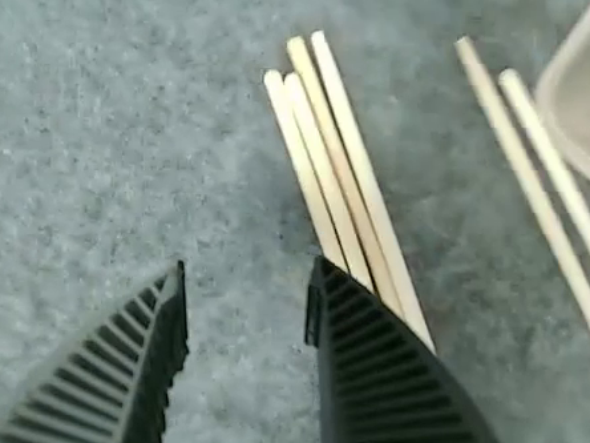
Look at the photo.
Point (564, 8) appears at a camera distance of 211 millimeters.
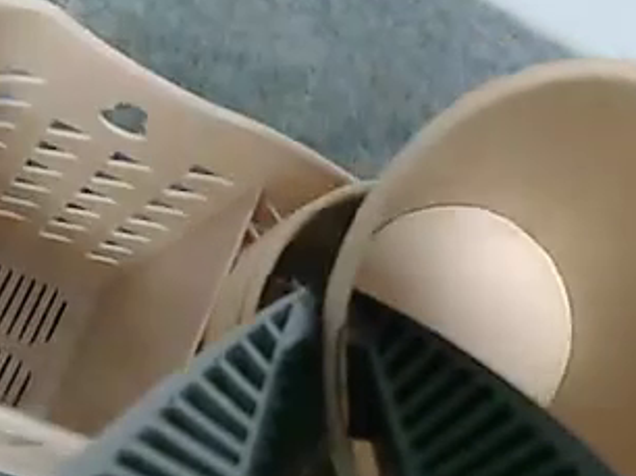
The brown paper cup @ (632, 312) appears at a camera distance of 191 millimeters.
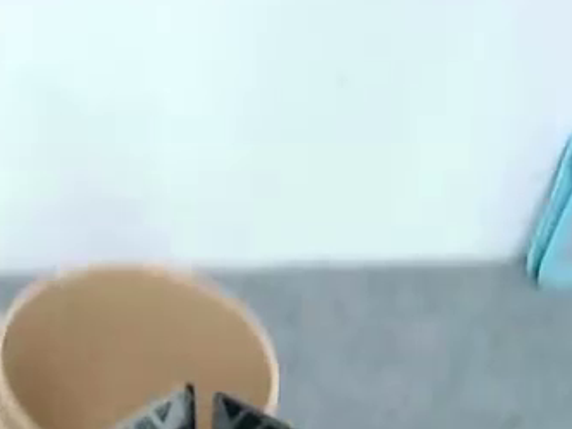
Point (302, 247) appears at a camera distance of 610 millimeters.
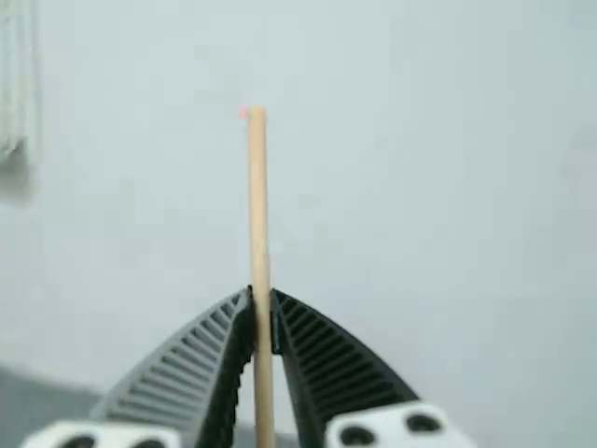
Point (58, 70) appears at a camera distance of 424 millimeters.
